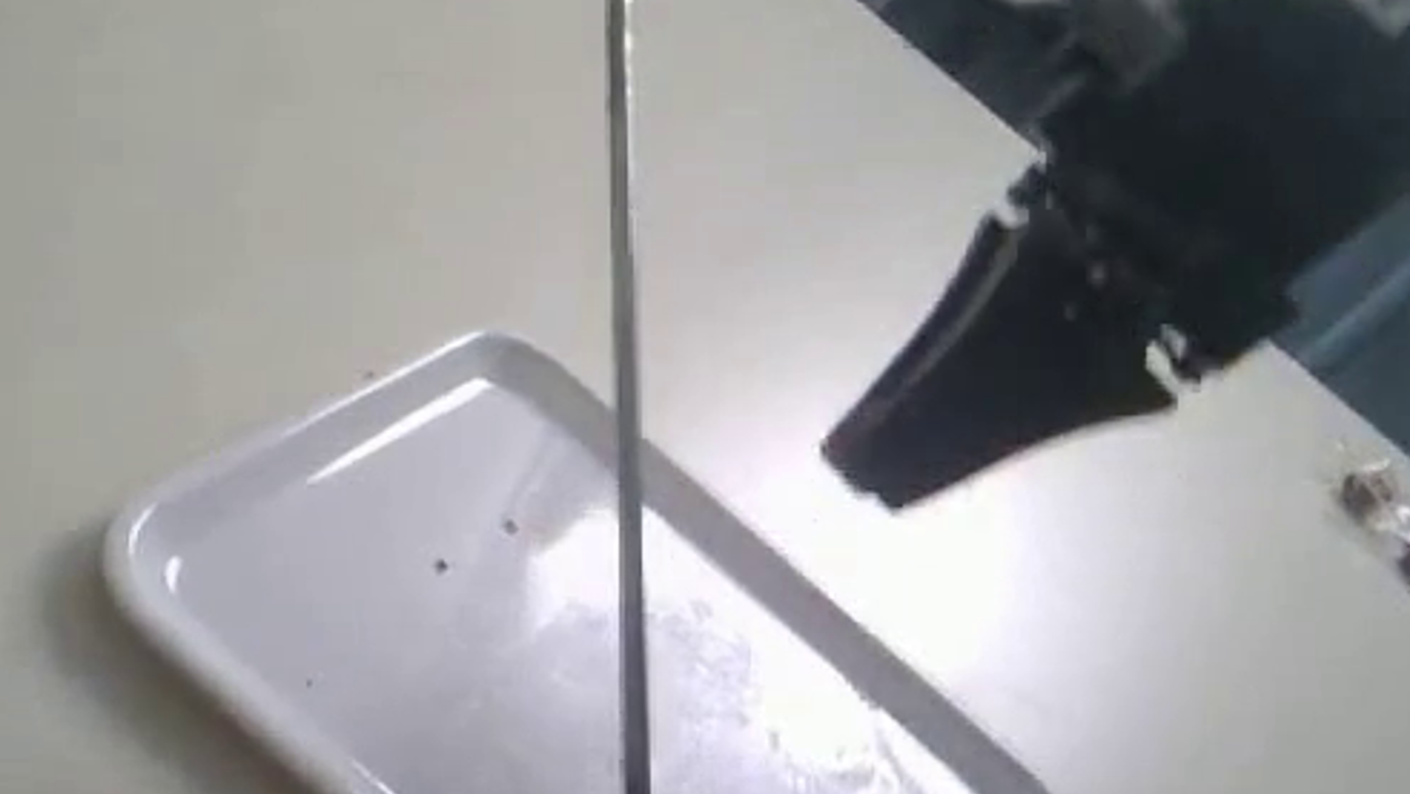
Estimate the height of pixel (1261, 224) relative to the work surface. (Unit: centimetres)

19.4 cm.

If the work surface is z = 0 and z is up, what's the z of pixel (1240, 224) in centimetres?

19.2 cm.

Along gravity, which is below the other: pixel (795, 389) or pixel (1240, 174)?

Pixel (795, 389).

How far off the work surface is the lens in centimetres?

25.9 cm.

